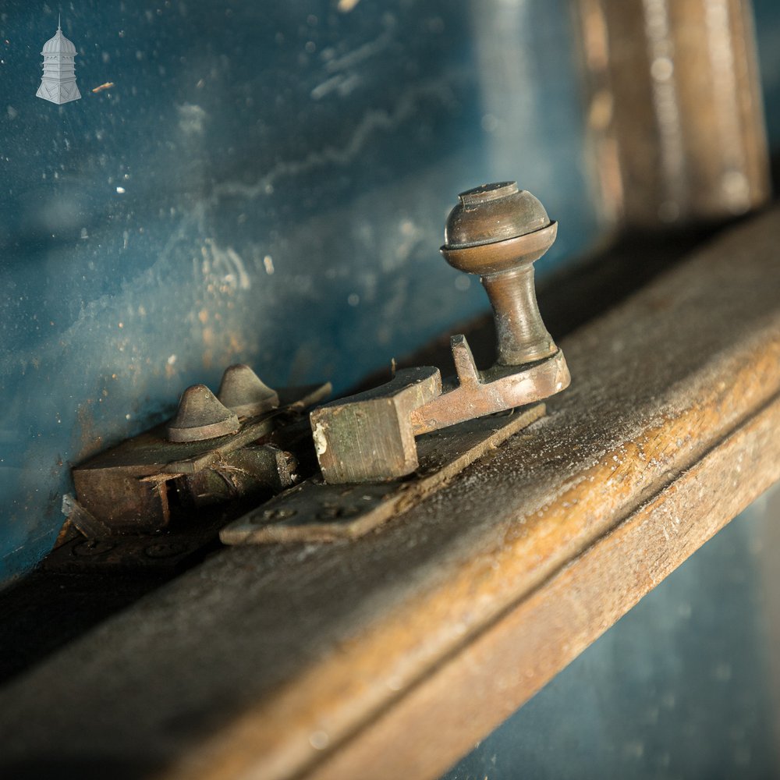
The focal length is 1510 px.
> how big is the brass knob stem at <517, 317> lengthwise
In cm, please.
1.6 centimeters.
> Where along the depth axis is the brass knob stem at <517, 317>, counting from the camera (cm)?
26.4 centimeters.
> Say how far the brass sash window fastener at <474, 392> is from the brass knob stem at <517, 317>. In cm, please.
1.7 centimeters.
